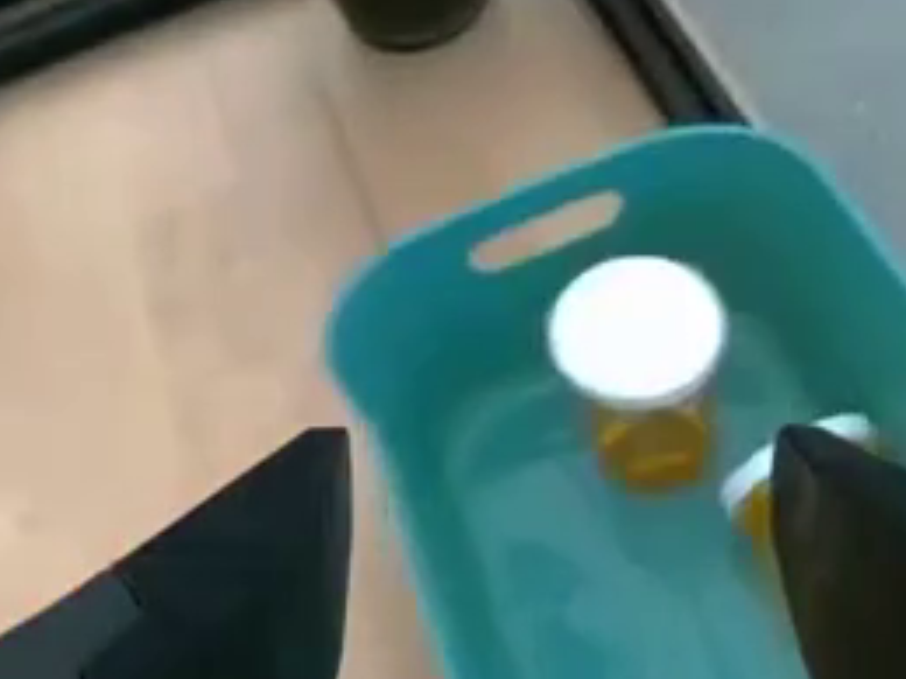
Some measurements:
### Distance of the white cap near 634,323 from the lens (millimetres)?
300 millimetres

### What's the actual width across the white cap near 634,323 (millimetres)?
46 millimetres

